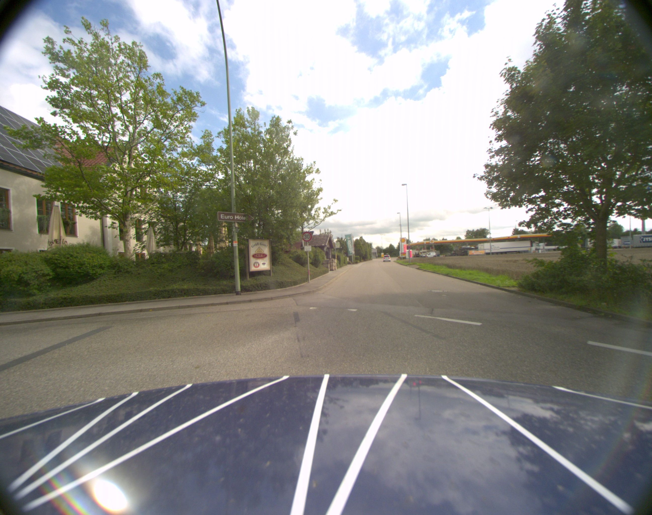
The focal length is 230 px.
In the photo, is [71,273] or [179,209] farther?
[179,209]

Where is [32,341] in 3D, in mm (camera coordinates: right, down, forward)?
(-6576, 1809, 5115)

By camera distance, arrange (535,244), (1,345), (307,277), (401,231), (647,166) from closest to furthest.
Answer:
1. (1,345)
2. (647,166)
3. (307,277)
4. (401,231)
5. (535,244)

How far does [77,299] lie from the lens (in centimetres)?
752

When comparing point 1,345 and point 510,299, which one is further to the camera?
point 510,299

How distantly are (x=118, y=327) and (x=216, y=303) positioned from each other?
106 inches

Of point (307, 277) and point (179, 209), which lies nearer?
point (307, 277)

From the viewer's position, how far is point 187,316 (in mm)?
7056

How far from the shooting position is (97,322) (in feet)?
21.7

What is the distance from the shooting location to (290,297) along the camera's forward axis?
9332 mm

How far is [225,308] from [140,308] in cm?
293

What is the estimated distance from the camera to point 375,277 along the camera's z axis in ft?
60.4

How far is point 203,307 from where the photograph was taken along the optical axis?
776 centimetres

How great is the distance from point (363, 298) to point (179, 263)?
25.8 feet

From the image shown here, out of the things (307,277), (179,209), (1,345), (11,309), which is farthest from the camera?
(179,209)

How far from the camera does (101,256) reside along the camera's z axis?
839cm

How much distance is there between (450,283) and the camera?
13.9 metres

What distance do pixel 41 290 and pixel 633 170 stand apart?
62.2 ft

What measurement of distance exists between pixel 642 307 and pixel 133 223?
20975 mm

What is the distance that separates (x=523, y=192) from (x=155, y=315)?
1290cm

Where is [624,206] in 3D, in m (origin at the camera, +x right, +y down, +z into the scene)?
(7.60, -1.36, 5.85)

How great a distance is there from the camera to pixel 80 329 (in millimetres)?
5955

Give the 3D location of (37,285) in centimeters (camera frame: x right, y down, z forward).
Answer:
(-916, 81, 724)
